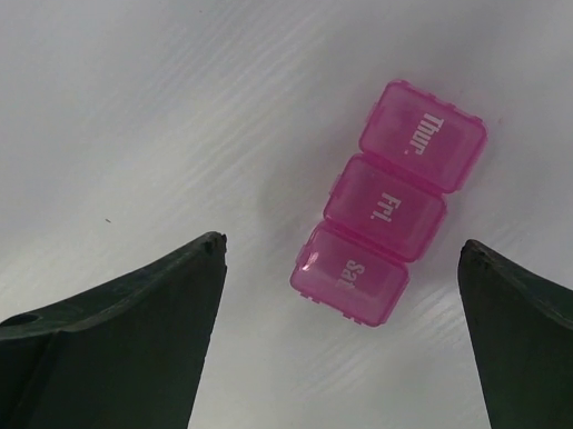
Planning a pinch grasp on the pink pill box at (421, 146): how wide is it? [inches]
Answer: 1.5 in
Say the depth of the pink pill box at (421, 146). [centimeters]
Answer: 14.7 cm
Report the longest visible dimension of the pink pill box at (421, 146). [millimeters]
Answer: 82 mm
